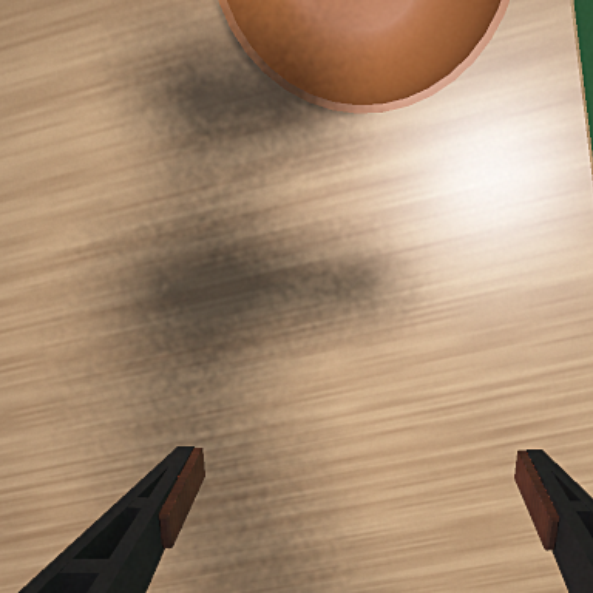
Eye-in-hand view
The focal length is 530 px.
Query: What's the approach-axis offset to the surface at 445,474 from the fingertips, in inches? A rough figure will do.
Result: 6 in forward.
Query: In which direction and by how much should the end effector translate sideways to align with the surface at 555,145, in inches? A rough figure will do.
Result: My estimate is 3 in to the right.
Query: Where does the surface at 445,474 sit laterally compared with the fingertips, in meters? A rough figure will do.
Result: Approximately 0.04 m to the right.
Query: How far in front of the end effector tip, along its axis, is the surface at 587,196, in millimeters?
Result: 142 mm or so.
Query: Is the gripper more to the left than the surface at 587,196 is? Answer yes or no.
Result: Yes
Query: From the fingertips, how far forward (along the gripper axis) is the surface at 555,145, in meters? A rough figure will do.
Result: It's 0.14 m.
